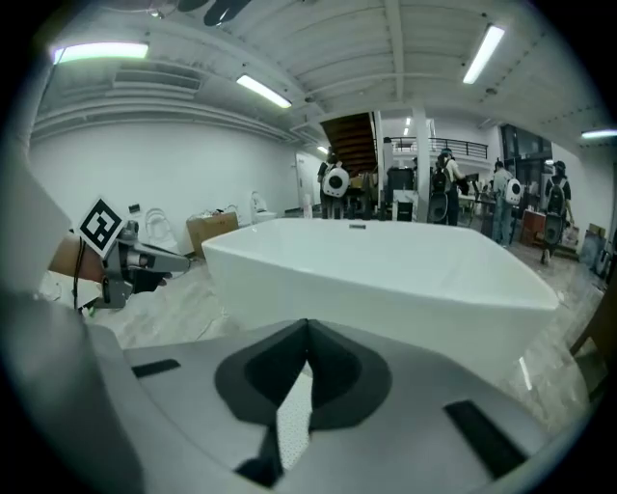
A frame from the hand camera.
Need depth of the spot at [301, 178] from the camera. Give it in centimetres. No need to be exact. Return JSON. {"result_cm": 495}
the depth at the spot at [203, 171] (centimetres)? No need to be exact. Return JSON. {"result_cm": 222}
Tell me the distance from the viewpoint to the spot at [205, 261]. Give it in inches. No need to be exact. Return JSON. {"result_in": 83}
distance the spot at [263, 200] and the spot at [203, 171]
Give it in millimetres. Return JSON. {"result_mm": 1542}
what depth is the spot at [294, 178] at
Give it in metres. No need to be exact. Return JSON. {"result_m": 4.62}
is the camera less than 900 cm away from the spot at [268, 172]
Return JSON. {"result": true}
